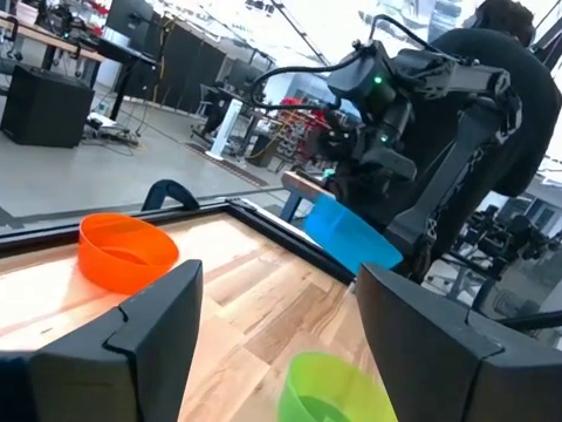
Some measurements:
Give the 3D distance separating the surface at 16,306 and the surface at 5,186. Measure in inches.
100.1

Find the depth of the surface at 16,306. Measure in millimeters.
320

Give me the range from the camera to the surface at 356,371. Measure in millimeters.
410

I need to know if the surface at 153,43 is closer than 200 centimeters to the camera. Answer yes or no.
no

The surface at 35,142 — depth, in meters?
3.131

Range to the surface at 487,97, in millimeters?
500

